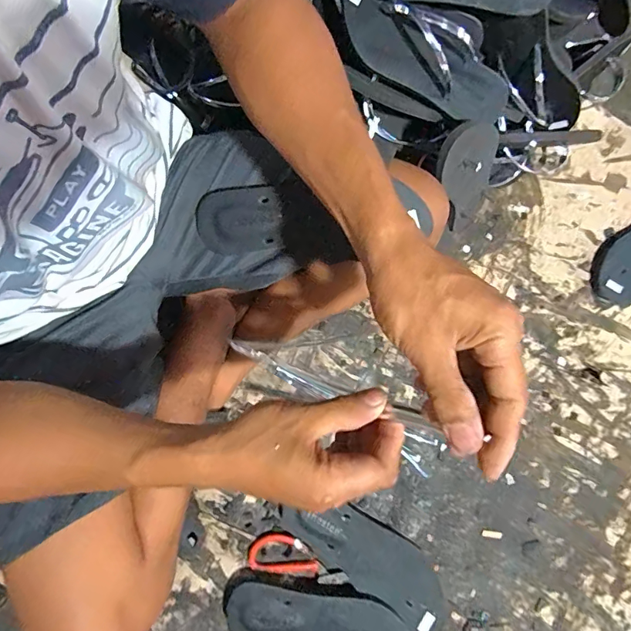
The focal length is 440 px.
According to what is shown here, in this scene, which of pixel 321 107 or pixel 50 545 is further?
pixel 50 545

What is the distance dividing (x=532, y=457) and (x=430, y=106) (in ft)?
1.690

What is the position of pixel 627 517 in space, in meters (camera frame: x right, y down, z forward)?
(0.436, 0.278, 0.695)

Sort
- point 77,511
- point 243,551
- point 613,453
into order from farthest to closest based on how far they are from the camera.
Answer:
point 613,453, point 243,551, point 77,511

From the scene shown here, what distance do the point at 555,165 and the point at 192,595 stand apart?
0.842 metres

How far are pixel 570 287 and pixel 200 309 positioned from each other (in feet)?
1.895

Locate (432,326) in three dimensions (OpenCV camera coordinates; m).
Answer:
(0.065, 0.004, 0.259)

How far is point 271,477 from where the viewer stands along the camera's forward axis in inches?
11.97

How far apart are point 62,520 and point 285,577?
0.345 m

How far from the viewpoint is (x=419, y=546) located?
2.133ft

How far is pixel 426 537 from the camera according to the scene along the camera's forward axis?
65.3cm

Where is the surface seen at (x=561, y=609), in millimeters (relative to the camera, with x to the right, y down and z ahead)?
(327, 389, 671)

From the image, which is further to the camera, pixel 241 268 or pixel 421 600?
pixel 421 600

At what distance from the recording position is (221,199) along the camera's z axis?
44.9 cm

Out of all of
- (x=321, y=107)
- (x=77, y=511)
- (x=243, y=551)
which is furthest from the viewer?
(x=243, y=551)

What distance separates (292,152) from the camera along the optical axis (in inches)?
11.94

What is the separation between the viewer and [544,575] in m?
0.672

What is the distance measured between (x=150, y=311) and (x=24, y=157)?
0.294m

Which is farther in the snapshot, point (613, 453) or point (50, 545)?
point (613, 453)

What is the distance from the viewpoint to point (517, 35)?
515 millimetres

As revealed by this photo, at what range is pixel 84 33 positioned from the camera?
0.185 meters

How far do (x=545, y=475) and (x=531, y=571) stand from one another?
127 millimetres

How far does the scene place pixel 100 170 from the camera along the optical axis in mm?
249
